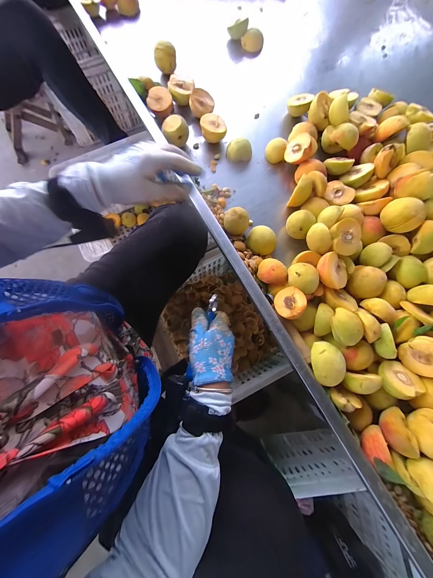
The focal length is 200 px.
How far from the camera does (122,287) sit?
413mm

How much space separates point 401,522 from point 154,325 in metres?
0.491

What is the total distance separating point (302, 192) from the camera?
43.2cm

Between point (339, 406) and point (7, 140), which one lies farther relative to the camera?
point (7, 140)

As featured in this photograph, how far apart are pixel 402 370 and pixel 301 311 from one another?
7.69 inches

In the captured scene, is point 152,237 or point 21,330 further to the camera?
point 152,237

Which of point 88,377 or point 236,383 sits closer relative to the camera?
point 88,377

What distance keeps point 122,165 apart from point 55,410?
29.2 cm

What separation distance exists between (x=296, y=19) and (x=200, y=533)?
124.9 centimetres

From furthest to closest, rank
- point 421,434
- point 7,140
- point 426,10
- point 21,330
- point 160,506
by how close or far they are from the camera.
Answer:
1. point 7,140
2. point 426,10
3. point 421,434
4. point 160,506
5. point 21,330

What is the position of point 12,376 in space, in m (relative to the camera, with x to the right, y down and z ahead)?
(-0.172, 0.074, 0.171)

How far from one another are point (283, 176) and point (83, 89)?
2.577ft

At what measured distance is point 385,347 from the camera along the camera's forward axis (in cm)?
32.8

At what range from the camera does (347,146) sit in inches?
17.84

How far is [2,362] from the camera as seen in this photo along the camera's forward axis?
0.562ft

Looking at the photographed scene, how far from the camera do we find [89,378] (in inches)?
8.62

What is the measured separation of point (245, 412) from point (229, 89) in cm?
119.8

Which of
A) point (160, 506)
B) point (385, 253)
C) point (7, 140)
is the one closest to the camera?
point (160, 506)

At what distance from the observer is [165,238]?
0.418 metres

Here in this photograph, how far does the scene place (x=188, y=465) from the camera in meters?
0.238

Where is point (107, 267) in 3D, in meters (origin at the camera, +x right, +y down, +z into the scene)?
(-0.221, -0.043, 0.411)

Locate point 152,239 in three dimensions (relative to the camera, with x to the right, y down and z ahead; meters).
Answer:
(-0.130, -0.100, 0.413)

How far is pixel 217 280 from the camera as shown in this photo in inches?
27.05
